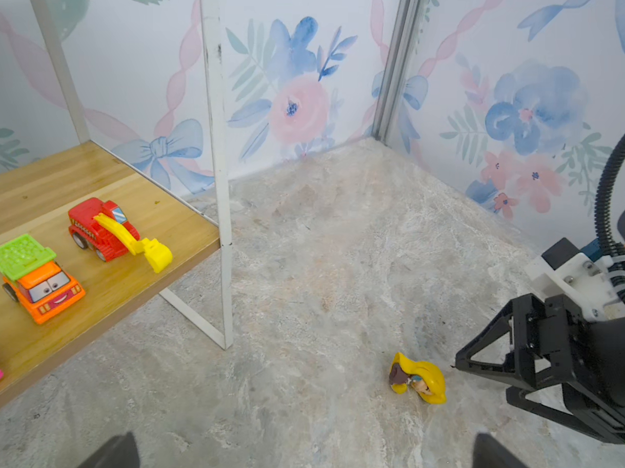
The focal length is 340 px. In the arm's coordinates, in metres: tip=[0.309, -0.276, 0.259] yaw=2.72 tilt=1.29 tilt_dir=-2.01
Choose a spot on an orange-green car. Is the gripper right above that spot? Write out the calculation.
Orange-green car: at (40, 287)
Where the gripper would land: below the image
Gap right in the image ≈ -0.147 m
Gap up in the image ≈ 0.103 m
Image right, in the arm's axes = (cos(yaw), sin(yaw)) = (cos(2.72), sin(2.72)) = (-0.912, 0.409)
Image up, in the arm's axes = (-sin(yaw), cos(yaw)) = (-0.409, -0.912)
Move = gap right * image right + gap up * image up = -0.147 * (-0.912, 0.409) + 0.103 * (-0.409, -0.912) = (0.092, -0.154) m
Target = tip + move = (0.309, -0.276) + (0.092, -0.154) = (0.401, -0.430) m
Length of the move = sqrt(0.092^2 + (-0.154)^2) = 0.179 m
Lined up (within 0.02 m)? 0.179 >= 0.02, so no
